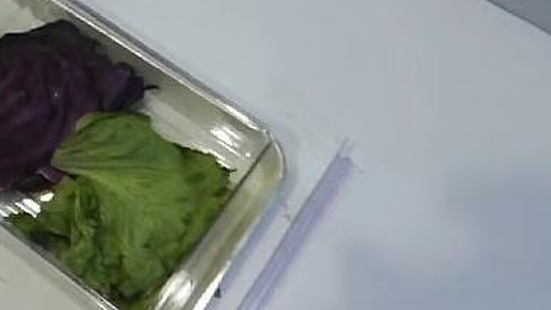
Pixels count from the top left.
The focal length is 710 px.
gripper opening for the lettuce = 10 cm
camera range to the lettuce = 40 cm
